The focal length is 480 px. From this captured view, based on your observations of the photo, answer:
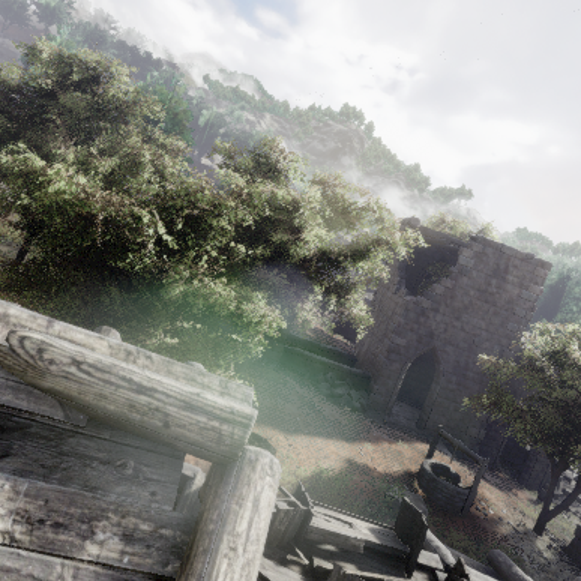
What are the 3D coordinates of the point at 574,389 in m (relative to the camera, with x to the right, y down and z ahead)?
(8.70, 3.00, 14.48)

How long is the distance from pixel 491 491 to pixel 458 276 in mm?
9101

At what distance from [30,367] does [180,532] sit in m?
1.54

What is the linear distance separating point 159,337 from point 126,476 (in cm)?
752

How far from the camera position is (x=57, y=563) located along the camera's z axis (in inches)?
113

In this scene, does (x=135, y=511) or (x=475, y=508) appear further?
(x=475, y=508)

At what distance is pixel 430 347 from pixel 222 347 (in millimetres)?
15179

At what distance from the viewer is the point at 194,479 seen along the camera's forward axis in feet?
27.7

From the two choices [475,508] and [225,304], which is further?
[475,508]

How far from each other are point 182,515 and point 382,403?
811 inches

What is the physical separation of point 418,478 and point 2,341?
16.2 meters

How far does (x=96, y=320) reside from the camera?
1056 centimetres

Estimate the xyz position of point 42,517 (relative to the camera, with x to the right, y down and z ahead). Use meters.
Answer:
(-1.45, 1.33, 3.02)

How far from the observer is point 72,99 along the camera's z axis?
16.2 m

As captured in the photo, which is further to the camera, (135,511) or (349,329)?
(349,329)

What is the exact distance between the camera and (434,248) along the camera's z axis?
27.6 m

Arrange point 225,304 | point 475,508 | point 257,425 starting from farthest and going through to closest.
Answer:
point 475,508 → point 257,425 → point 225,304

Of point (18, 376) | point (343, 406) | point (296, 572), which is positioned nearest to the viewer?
point (18, 376)

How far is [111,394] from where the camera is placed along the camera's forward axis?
3485mm

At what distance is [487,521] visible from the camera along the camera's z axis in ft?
53.8

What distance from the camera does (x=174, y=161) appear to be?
12300 millimetres

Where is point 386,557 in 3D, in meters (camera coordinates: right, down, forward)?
(1.71, 4.65, 8.67)

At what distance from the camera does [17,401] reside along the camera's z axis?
134 inches
